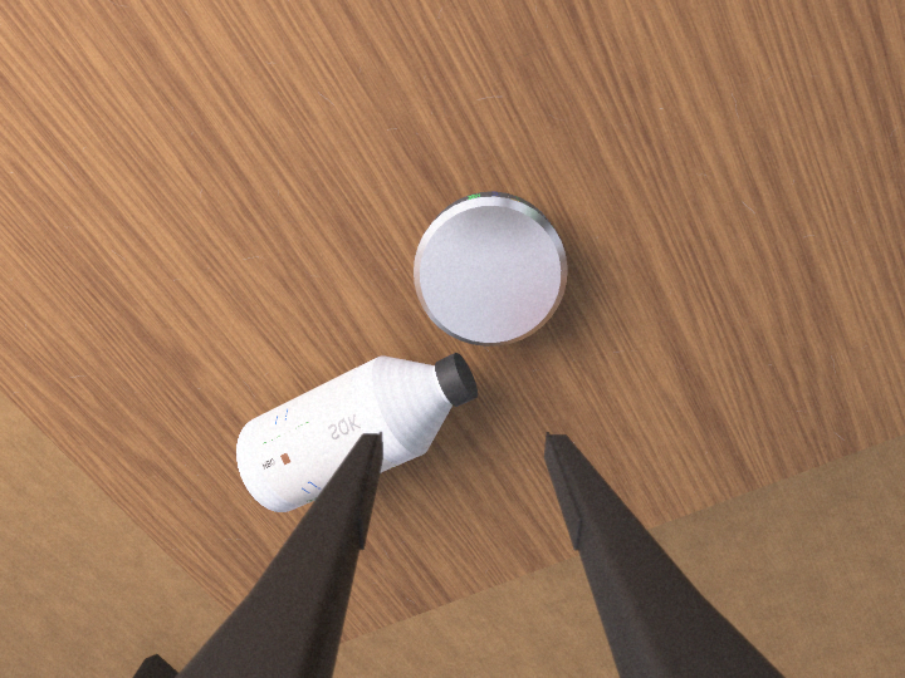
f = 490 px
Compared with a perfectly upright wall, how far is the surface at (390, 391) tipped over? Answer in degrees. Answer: 37
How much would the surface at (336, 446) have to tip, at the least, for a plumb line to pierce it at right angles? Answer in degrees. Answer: 12
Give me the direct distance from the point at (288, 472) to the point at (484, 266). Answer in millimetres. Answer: 167
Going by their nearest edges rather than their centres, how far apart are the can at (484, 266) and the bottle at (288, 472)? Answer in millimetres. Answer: 9
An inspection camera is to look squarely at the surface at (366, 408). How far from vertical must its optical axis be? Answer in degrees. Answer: 34
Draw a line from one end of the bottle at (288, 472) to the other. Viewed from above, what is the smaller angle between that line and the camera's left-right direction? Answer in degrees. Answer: 29
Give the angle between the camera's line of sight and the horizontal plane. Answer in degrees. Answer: 67
